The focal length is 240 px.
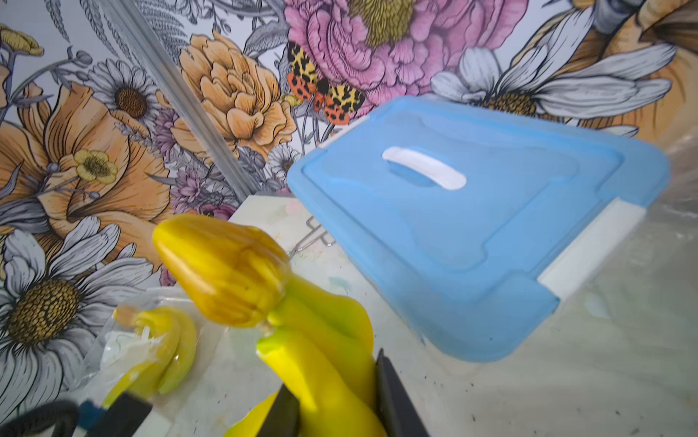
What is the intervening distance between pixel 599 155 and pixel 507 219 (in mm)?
104

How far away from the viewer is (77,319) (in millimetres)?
473

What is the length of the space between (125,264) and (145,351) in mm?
272

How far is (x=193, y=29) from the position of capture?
469 mm

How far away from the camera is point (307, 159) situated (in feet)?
1.219

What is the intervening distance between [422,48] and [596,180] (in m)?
0.279

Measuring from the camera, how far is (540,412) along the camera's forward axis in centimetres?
25.5

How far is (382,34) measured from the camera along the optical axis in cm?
37.1

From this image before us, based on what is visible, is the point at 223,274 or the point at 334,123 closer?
the point at 223,274

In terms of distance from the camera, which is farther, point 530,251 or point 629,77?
point 629,77

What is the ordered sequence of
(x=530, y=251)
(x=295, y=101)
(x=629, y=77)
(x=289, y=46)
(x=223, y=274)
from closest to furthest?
(x=223, y=274)
(x=530, y=251)
(x=629, y=77)
(x=289, y=46)
(x=295, y=101)

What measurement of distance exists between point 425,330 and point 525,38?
359 millimetres

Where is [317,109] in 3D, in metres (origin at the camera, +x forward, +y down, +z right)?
(0.508, -0.231, -0.053)

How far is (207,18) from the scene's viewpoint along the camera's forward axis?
1.457ft

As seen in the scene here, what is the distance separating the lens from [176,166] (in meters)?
0.597

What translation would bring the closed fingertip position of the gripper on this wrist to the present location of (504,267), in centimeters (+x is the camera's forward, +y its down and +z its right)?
(8.5, -2.4, 11.9)

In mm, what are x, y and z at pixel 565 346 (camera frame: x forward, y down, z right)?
(284, 128, 261)

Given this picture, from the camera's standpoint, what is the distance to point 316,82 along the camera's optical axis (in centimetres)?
46.7

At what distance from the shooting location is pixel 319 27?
39.7cm

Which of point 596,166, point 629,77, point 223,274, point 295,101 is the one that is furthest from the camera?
point 295,101

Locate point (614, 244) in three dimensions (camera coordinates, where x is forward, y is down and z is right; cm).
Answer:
(17.0, 1.0, 19.0)

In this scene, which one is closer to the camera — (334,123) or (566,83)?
(566,83)

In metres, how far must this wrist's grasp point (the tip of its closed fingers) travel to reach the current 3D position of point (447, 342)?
0.099

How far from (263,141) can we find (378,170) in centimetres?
42.8

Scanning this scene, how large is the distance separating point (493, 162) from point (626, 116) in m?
0.228

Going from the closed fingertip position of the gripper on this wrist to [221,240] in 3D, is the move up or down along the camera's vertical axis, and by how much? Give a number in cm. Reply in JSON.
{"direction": "up", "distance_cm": 4.7}

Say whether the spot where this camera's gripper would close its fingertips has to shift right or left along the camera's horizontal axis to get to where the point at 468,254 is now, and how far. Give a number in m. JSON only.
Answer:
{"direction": "right", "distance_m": 0.100}
